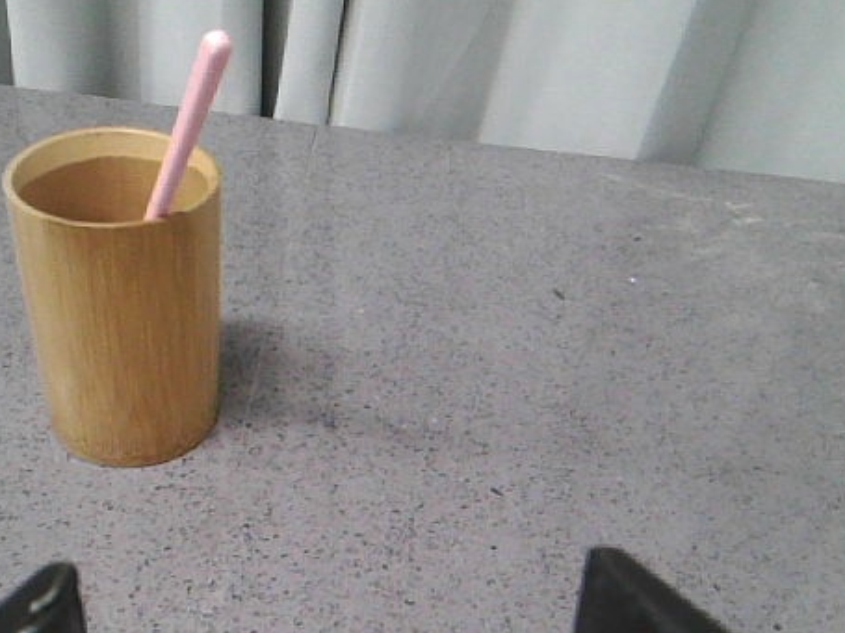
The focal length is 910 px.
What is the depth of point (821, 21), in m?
0.64
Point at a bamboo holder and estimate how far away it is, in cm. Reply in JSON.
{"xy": [117, 294], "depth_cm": 34.7}
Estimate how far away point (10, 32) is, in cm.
69.4
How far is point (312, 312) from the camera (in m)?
0.52
